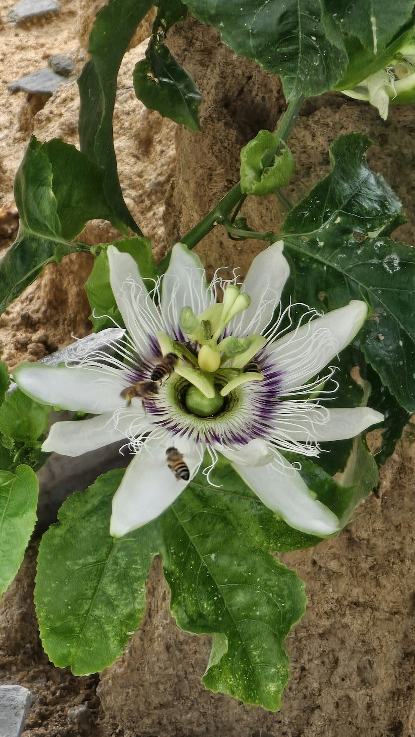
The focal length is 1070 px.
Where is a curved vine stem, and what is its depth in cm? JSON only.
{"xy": [234, 192], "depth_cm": 27.7}
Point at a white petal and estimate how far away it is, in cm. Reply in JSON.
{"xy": [72, 387], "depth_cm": 24.3}
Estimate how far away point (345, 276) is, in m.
0.269
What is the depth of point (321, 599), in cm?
31.4
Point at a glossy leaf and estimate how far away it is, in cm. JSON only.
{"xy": [194, 573], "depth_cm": 27.2}
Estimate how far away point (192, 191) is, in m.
0.353
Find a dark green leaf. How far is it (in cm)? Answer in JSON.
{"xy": [230, 594], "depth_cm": 26.9}
